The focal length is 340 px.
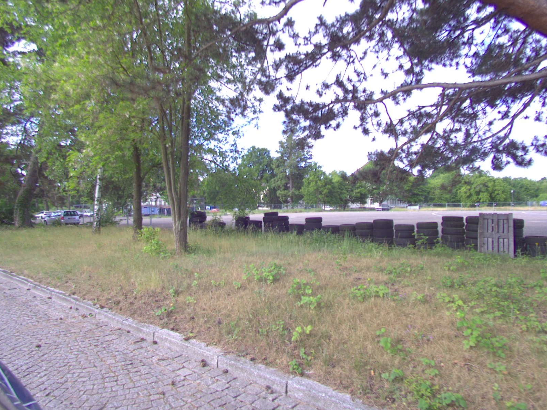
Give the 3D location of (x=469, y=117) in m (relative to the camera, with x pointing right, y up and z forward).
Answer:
(4.44, 1.94, 7.73)

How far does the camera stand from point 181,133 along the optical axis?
31.2ft

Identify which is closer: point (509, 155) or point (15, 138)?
point (509, 155)

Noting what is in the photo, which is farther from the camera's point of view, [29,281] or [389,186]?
[389,186]

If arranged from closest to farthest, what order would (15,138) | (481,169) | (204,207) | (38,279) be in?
(38,279)
(481,169)
(204,207)
(15,138)

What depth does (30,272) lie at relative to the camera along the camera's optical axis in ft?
25.6

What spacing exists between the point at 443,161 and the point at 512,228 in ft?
8.57

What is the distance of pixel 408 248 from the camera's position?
888 cm

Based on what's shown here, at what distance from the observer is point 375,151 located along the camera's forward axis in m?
8.48

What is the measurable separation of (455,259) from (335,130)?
4449 mm

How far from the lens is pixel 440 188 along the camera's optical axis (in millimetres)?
8099

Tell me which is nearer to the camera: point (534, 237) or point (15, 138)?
point (534, 237)

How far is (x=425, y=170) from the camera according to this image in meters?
8.43

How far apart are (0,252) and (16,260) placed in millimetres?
2288

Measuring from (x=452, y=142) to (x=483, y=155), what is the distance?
1.56 meters

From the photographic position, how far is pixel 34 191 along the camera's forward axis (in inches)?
887

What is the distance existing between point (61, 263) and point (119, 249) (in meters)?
2.13

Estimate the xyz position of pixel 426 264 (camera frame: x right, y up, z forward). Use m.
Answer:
(2.84, -1.07, 6.34)

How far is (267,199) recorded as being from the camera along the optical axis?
44.0 feet

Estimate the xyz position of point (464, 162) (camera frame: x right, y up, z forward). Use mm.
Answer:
(5323, 1139, 9497)

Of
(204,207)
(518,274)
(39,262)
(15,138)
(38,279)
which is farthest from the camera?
(15,138)

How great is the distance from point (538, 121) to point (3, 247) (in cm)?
1698

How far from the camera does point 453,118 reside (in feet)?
25.2
